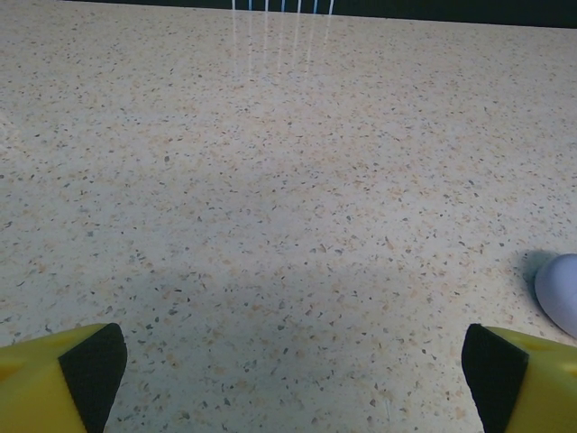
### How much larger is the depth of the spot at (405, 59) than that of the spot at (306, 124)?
8.1 centimetres

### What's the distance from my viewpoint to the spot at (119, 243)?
19.3 centimetres

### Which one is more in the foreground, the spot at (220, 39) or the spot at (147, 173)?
The spot at (147, 173)

